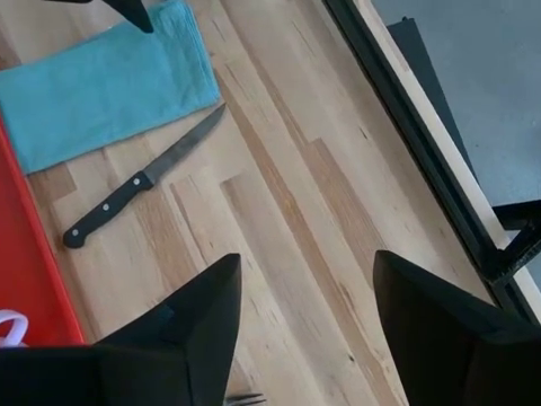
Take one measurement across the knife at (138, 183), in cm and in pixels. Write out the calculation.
Real span ≈ 20.4 cm
Edge pixels: (65, 245), (222, 115)
Span in the image = √((222 − 65)² + (245 − 115)²) = 204 px
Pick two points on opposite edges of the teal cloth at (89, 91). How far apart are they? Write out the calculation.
Real span ≈ 22.5 cm
Edge pixels: (4, 124), (204, 47)
Span in the image = √((204 − 4)² + (124 − 47)²) = 214 px
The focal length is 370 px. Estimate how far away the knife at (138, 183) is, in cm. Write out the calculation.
Depth = focal length × real span ÷ span in the image = 370 × 20.4 ÷ 204 = 37.0 cm
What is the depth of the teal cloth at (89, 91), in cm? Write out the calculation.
Depth = focal length × real span ÷ span in the image = 370 × 22.5 ÷ 214 = 38.9 cm
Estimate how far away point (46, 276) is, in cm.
36.5
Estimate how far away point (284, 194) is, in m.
0.366
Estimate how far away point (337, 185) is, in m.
0.364
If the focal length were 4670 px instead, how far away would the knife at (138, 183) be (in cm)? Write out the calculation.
Depth = focal length × real span ÷ span in the image = 4670 × 20.4 ÷ 204 = 467.0 cm
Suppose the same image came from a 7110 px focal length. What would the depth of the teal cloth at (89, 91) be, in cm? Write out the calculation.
Depth = focal length × real span ÷ span in the image = 7110 × 22.5 ÷ 214 = 747.5 cm
